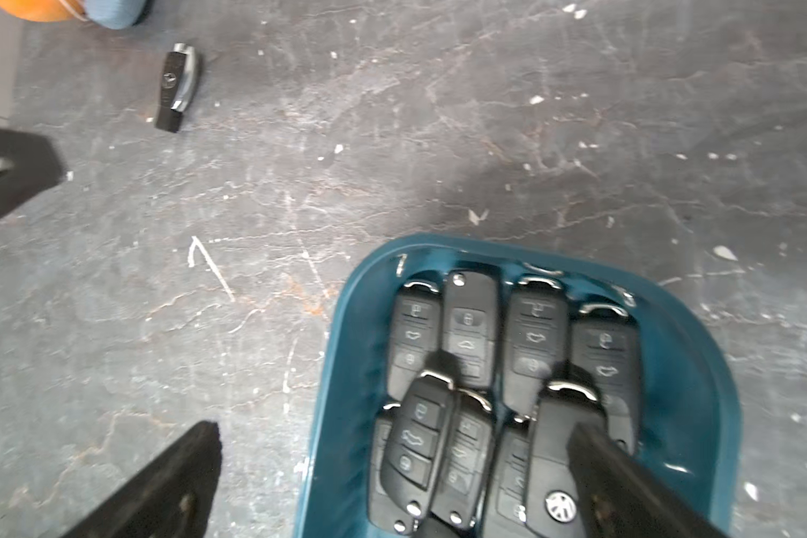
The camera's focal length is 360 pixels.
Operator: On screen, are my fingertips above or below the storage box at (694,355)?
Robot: Below.
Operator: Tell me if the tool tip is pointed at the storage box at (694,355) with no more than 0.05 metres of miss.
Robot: No.
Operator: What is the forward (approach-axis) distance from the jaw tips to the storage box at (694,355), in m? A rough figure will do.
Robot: 0.04
